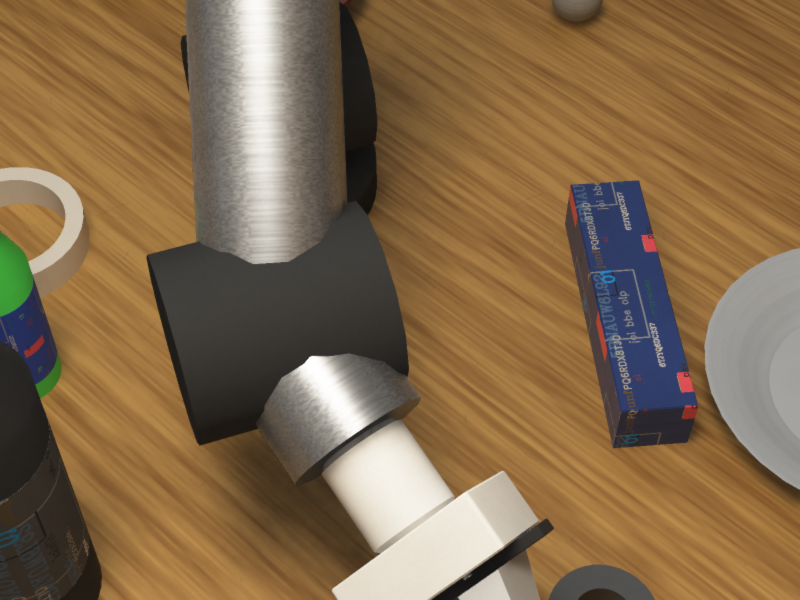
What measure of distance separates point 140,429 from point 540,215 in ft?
1.000

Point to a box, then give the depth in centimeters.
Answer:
(629, 316), 85.0 centimeters

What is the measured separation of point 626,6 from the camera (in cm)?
108.5

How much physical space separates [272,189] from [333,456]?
0.410 feet

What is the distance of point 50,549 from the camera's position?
27.63 inches

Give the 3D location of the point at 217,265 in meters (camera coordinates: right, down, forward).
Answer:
(-0.082, -0.016, 0.635)

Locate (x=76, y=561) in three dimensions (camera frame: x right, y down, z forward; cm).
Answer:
(-16.9, 13.7, 73.4)

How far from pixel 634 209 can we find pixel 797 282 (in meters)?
0.114

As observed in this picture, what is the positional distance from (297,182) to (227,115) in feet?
0.143

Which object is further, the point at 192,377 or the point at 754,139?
the point at 754,139

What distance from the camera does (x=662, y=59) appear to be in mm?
1048

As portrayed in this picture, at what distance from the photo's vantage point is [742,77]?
1.037 meters

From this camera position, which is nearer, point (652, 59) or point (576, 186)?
point (576, 186)

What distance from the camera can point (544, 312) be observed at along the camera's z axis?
0.903 meters

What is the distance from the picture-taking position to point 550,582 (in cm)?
78.7

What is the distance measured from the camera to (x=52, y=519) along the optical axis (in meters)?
0.690

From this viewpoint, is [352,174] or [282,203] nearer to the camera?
[282,203]

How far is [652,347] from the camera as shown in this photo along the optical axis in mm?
836
